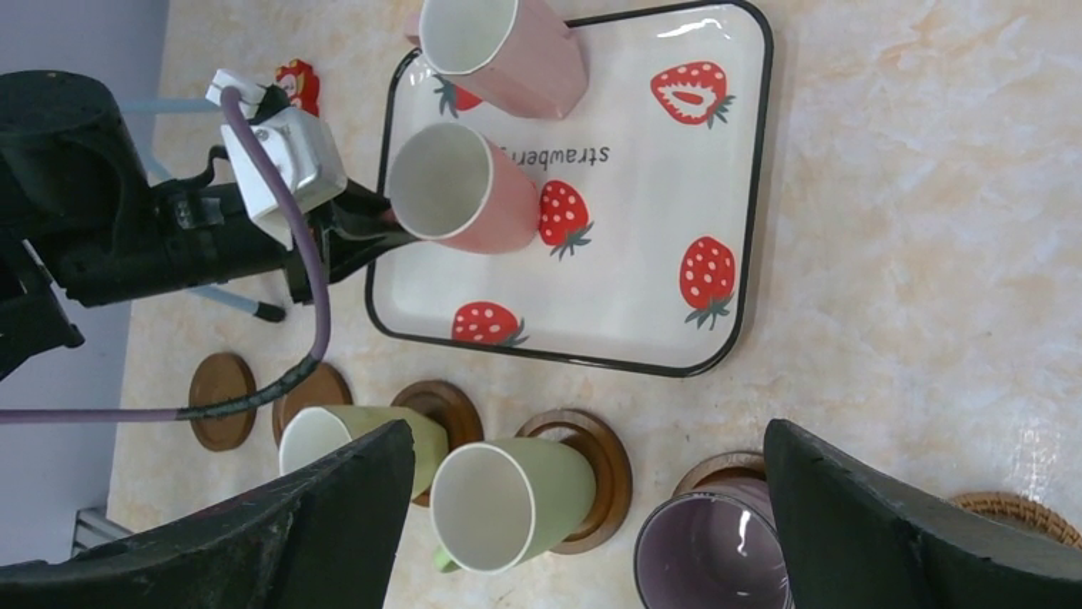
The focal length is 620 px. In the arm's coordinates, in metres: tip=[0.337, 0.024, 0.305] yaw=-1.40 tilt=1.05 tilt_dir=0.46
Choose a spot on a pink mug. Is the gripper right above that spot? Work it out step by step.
Pink mug: at (501, 49)
Where the gripper would land: (791, 420)
Offset right in the picture ≈ -0.148 m
Offset up in the picture ≈ 0.231 m
Picture right, in the arm's axes = (cos(yaw), sin(yaw)) = (cos(-1.40), sin(-1.40)) = (0.170, -0.985)
Picture up, in the arm's axes = (-sin(yaw), cos(yaw)) = (0.985, 0.170)
Move = offset right × picture right + offset up × picture up = -0.148 × (0.170, -0.985) + 0.231 × (0.985, 0.170) = (0.202, 0.185) m
New position = tip + move = (0.337, 0.024) + (0.202, 0.185) = (0.539, 0.209) m
Distance to move = √(0.202² + 0.185²) = 0.274 m
Lined up (within 0.02 m)? 0.274 ≥ 0.02, so no
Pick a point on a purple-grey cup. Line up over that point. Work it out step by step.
Purple-grey cup: at (712, 578)
Where the gripper would land: (791, 420)
Offset right in the picture ≈ -0.051 m
Offset up in the picture ≈ -0.104 m
Picture right, in the arm's axes = (cos(yaw), sin(yaw)) = (cos(-1.40), sin(-1.40)) = (0.170, -0.985)
Picture up, in the arm's axes = (-sin(yaw), cos(yaw)) = (0.985, 0.170)
Move = offset right × picture right + offset up × picture up = -0.051 × (0.170, -0.985) + (-0.104) × (0.985, 0.170) = (-0.111, 0.033) m
New position = tip + move = (0.337, 0.024) + (-0.111, 0.033) = (0.226, 0.057) m
Distance to move = √((-0.111)² + 0.033²) = 0.116 m
Lined up before the move (within 0.02 m)? 0.116 ≥ 0.02, so no
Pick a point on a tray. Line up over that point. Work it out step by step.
Tray: at (619, 295)
Where the gripper would land: (791, 420)
Offset right in the picture ≈ -0.123 m
Offset up in the picture ≈ 0.093 m
Picture right, in the arm's axes = (cos(yaw), sin(yaw)) = (cos(-1.40), sin(-1.40)) = (0.170, -0.985)
Picture up, in the arm's axes = (-sin(yaw), cos(yaw)) = (0.985, 0.170)
Move = offset right × picture right + offset up × picture up = -0.123 × (0.170, -0.985) + 0.093 × (0.985, 0.170) = (0.071, 0.137) m
New position = tip + move = (0.337, 0.024) + (0.071, 0.137) = (0.408, 0.161) m
Distance to move = √(0.071² + 0.137²) = 0.154 m
Lined up before the move (within 0.02 m)? 0.154 ≥ 0.02, so no
